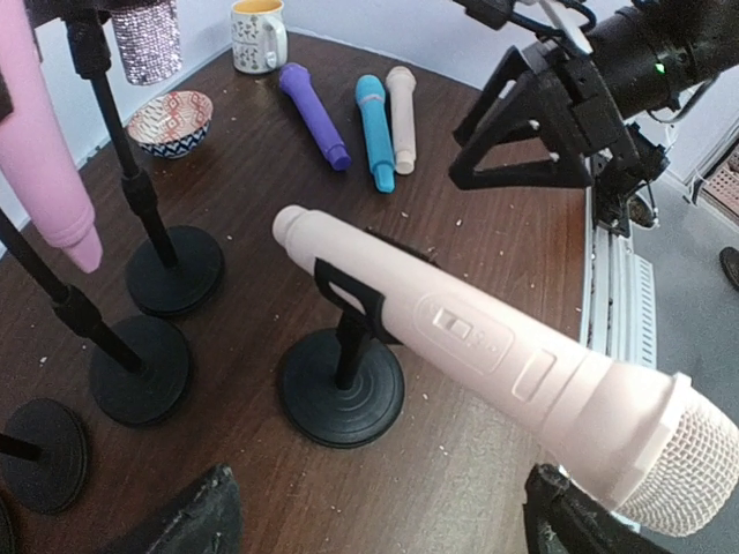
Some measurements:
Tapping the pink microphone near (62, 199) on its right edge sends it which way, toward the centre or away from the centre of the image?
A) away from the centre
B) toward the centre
A) away from the centre
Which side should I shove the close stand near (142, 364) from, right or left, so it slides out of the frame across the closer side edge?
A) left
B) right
B) right
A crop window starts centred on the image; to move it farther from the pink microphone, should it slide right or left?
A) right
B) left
A) right
